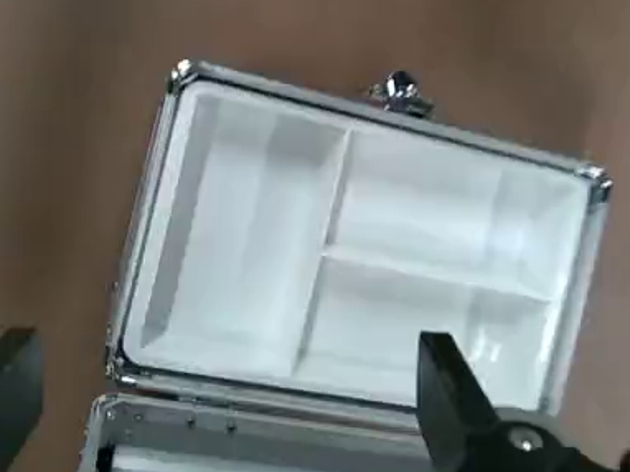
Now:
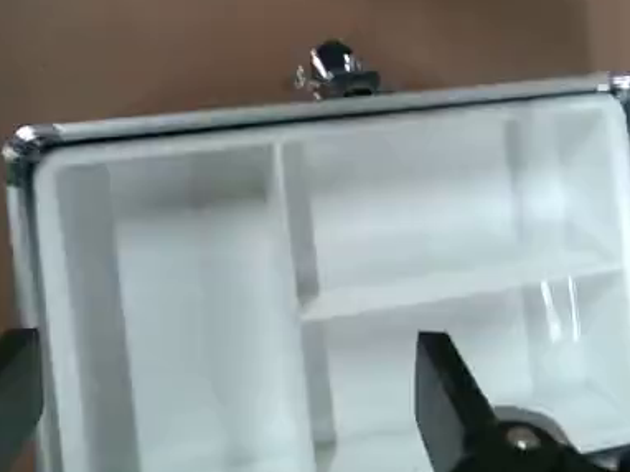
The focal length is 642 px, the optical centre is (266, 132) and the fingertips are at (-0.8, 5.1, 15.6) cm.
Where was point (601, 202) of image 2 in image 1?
[549, 252]
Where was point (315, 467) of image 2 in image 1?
[291, 362]
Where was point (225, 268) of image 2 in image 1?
[274, 204]
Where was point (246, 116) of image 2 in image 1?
[333, 103]
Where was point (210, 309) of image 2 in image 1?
[254, 229]
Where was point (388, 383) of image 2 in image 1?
[356, 325]
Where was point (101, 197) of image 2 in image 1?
[212, 121]
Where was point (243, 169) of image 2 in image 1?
[310, 137]
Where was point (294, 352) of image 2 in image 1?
[305, 280]
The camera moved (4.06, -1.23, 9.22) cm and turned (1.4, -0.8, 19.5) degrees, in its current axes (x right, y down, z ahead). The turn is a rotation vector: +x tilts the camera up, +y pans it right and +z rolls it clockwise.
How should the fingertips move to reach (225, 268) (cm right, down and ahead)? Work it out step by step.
Same point in image 1: (274, 204)
Lens distortion: small
Corrected for the turn = (274, 204) rotated by (-1.4, 0.8, -19.5) degrees = (309, 211)
Disparity in x = 309 − 225 = 84 px
Pixels from centre = 309 − 266 = 43 px
Depth = (focal length × move right − pixels from centre × move ahead) ÷ disparity = (642 × 4.06 − 43 × 9.22) ÷ 84 = (2606.52 − 396.46) ÷ 84 = 2210.06 ÷ 84 = 26.3 cm
Right of the camera = (x − centre x) × depth ÷ focal length = (225 − 266) × 26.3 ÷ 642 = -1.7 cm
Down from the camera = (y − centre y) × depth ÷ focal length = (268 − 132) × 26.3 ÷ 642 = 5.6 cm
From the fingertips = (right, down, depth) − fingertips = (-1.7, 5.6, 26.3) − (-0.8, 5.1, 15.6) = (-0.9, 0.5, 10.7) cm
If I closed now, would that point be between the fingertips? no
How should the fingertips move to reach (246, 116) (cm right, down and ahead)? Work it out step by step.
Same point in image 1: (333, 103)
Lens distortion: small
Corrected for the turn = (333, 103) rotated by (-1.4, 0.8, -19.5) degrees = (331, 96)
Disparity in x = 331 − 246 = 85 px
Pixels from centre = 331 − 266 = 65 px
Depth = (focal length × move right − pixels from centre × move ahead) ÷ disparity = (642 × 4.06 − 65 × 9.22) ÷ 85 = (2606.52 − 599.3) ÷ 85 = 2007.22 ÷ 85 = 23.6 cm
Right of the camera = (x − centre x) × depth ÷ focal length = (246 − 266) × 23.6 ÷ 642 = -0.7 cm
Down from the camera = (y − centre y) × depth ÷ focal length = (116 − 132) × 23.6 ÷ 642 = -0.6 cm
From the fingertips = (right, down, depth) − fingertips = (-0.7, -0.6, 23.6) − (-0.8, 5.1, 15.6) = (0.1, -5.7, 8.0) cm
If I closed now, would that point be between the fingertips? no
